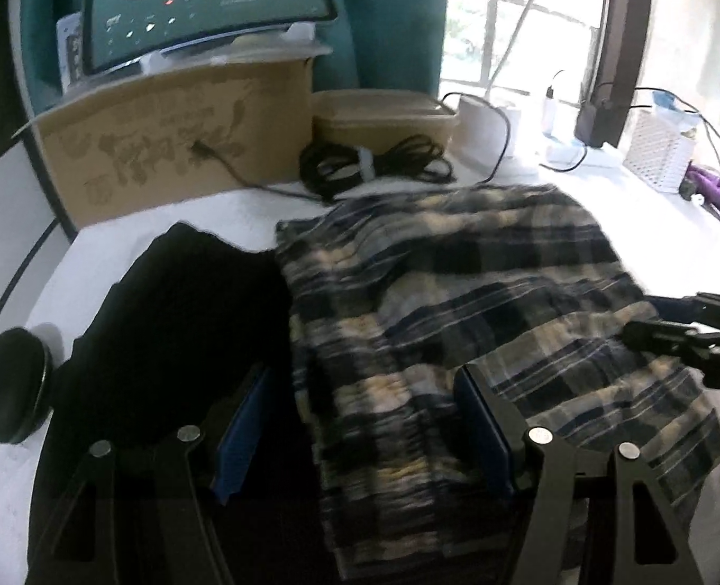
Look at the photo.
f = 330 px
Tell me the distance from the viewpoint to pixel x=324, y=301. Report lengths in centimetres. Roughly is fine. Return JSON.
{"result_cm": 11}
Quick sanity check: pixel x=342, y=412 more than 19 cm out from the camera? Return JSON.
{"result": false}
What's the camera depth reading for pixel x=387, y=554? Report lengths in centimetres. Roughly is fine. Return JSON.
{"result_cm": 7}
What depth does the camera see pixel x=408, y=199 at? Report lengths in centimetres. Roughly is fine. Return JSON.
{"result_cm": 14}
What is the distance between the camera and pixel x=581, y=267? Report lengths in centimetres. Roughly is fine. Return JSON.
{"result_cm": 18}
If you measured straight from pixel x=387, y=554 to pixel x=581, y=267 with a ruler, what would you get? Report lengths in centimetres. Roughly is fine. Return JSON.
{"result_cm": 19}
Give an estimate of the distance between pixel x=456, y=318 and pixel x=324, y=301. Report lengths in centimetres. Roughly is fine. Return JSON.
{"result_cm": 6}
